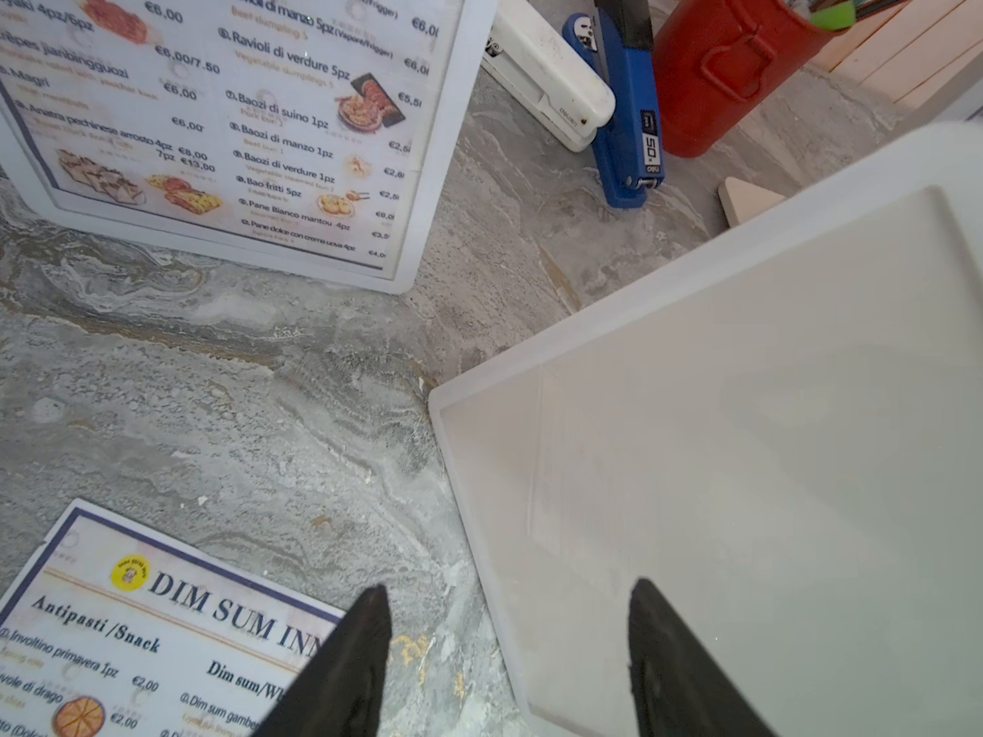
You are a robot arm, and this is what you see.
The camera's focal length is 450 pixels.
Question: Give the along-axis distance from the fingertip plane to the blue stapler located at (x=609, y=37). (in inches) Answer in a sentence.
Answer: Counting only the direction the gripper points, the blue stapler located at (x=609, y=37) is ahead of the jaw tips by 11.8 in.

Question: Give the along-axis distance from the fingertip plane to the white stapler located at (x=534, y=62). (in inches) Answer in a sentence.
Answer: Counting only the direction the gripper points, the white stapler located at (x=534, y=62) is ahead of the jaw tips by 10.6 in.

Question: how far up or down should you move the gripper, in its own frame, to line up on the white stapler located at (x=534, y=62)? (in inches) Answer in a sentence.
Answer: The TCP, moving up or down in the gripper's frame to center on the white stapler located at (x=534, y=62), needs to go 4.4 in up.

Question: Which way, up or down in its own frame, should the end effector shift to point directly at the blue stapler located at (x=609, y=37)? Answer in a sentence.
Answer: In the gripper's frame, pointing straight at the blue stapler located at (x=609, y=37) requires the gripper to move up.

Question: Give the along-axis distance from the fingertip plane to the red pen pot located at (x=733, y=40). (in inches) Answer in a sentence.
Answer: Counting only the direction the gripper points, the red pen pot located at (x=733, y=40) is ahead of the jaw tips by 10.4 in.

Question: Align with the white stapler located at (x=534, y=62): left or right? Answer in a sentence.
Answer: In this image, the white stapler located at (x=534, y=62) sits on the gripper's right.

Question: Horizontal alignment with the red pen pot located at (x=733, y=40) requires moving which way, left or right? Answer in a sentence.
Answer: Aligning the TCP with the red pen pot located at (x=733, y=40) requires a shift to the right.

